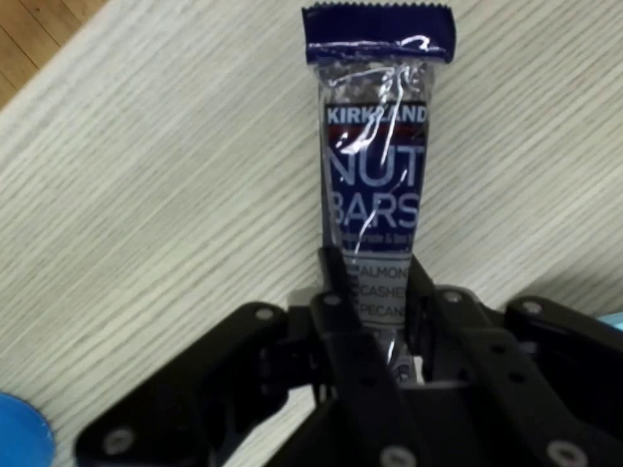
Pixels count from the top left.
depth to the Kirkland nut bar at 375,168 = 142 millimeters
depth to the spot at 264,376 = 121 millimeters
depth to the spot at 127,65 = 201 millimeters
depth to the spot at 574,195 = 222 millimeters
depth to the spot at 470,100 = 211 millimeters
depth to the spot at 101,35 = 198 millimeters
